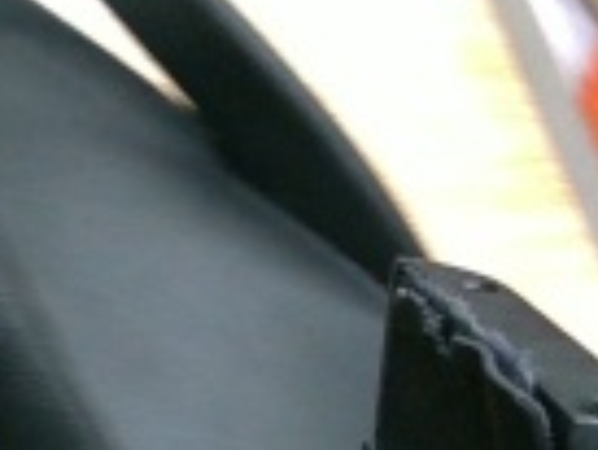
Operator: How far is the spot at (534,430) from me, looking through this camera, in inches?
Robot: About 3.2 inches from the camera.
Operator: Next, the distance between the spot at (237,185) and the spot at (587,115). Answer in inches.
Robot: The distance is about 3.9 inches.
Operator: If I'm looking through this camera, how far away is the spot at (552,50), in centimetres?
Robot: Estimated at 26.6 centimetres.
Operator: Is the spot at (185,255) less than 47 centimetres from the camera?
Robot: yes
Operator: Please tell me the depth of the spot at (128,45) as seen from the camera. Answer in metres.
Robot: Roughly 0.212 metres.
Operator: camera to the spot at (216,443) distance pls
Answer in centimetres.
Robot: It's roughly 17.8 centimetres from the lens.
